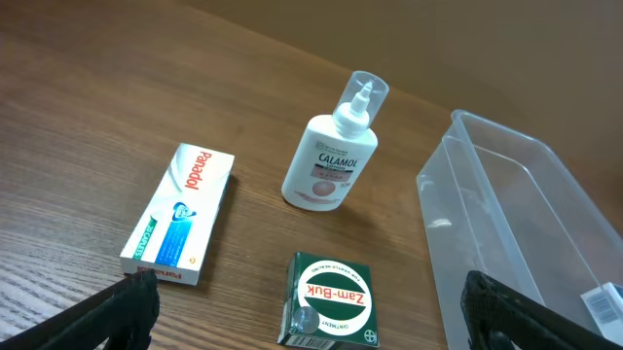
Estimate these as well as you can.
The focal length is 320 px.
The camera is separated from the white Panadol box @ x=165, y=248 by 21.3cm.
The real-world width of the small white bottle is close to 6.0cm.
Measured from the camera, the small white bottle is 25.1cm away.
